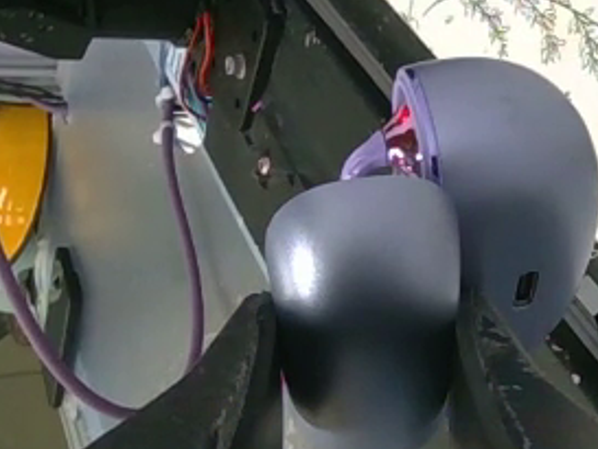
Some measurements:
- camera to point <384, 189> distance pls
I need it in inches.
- 4.8 inches.
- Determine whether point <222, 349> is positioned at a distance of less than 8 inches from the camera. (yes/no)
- Yes.
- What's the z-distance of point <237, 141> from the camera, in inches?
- 19.9 inches.
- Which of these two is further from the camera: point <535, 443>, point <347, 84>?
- Point <347, 84>.
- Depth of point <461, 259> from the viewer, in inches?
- 5.2 inches.
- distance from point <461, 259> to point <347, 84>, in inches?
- 11.0 inches.
